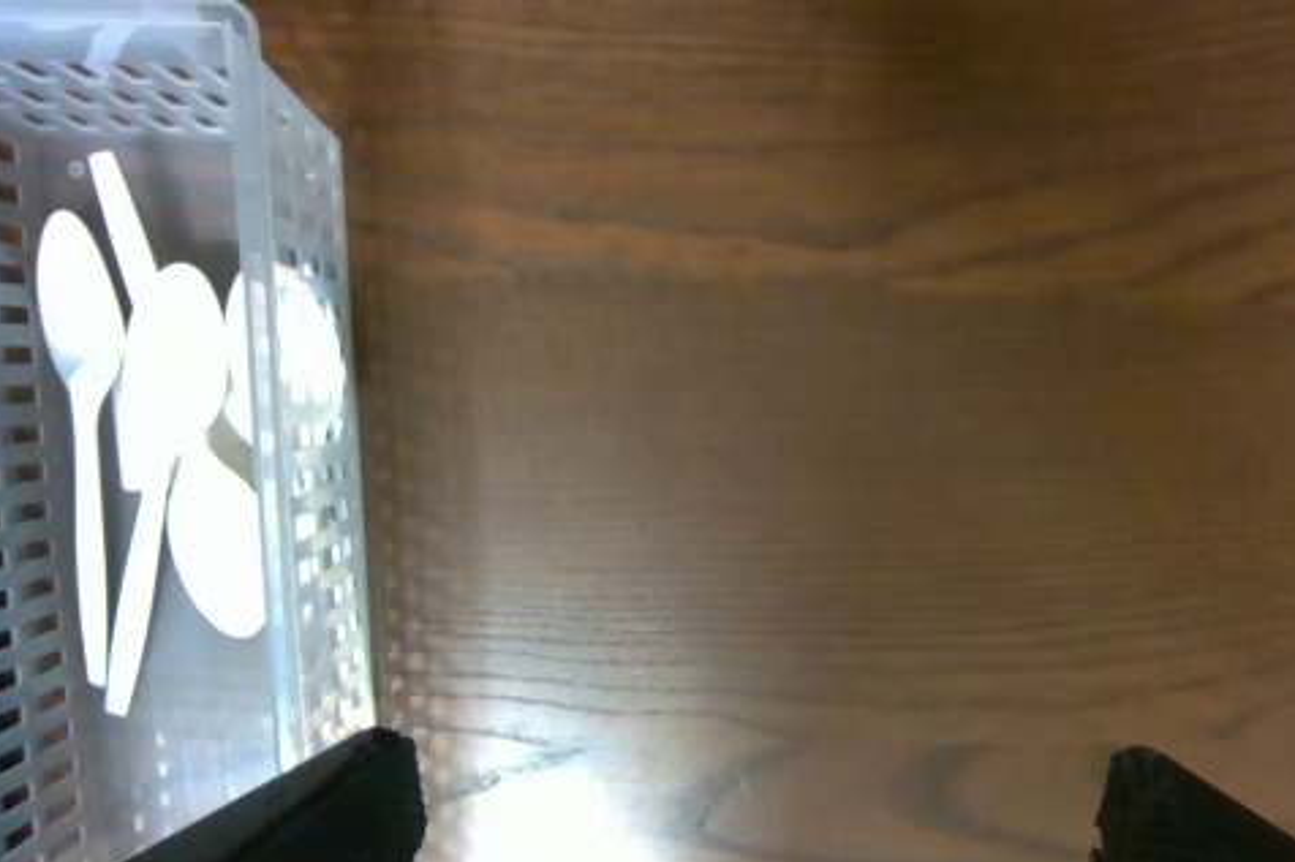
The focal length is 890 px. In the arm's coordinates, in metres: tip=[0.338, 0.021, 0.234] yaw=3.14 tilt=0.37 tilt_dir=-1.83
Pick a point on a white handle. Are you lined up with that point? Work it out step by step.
White handle: pixel (148, 528)
Going straight down, the gripper lands at: (693, 531)
Offset right in the image ≈ -0.195 m
Offset up in the image ≈ 0.004 m
Image right, in the arm's axes = (cos(yaw), sin(yaw)) = (cos(3.14), sin(3.14)) = (-1.000, 0.002)
Image up, in the arm's axes = (-sin(yaw), cos(yaw)) = (-0.002, -1.000)
Move = offset right * image right + offset up * image up = -0.195 * (-1.000, 0.002) + 0.004 * (-0.002, -1.000) = (0.195, -0.004) m
New position = tip + move = (0.338, 0.021) + (0.195, -0.004) = (0.533, 0.017) m
Length of the move = sqrt(0.195^2 + (-0.004)^2) = 0.195 m
Lined up (within 0.02 m)? 0.195 >= 0.02, so no
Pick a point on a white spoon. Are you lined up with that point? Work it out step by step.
White spoon: pixel (172, 368)
Going straight down, the gripper lands at: (693, 531)
Offset right in the image ≈ -0.181 m
Offset up in the image ≈ 0.060 m
Image right, in the arm's axes = (cos(yaw), sin(yaw)) = (cos(3.14), sin(3.14)) = (-1.000, 0.002)
Image up, in the arm's axes = (-sin(yaw), cos(yaw)) = (-0.002, -1.000)
Move = offset right * image right + offset up * image up = -0.181 * (-1.000, 0.002) + 0.060 * (-0.002, -1.000) = (0.181, -0.060) m
New position = tip + move = (0.338, 0.021) + (0.181, -0.060) = (0.519, -0.039) m
Length of the move = sqrt(0.181^2 + (-0.060)^2) = 0.191 m
Lined up (within 0.02 m)? 0.191 >= 0.02, so no
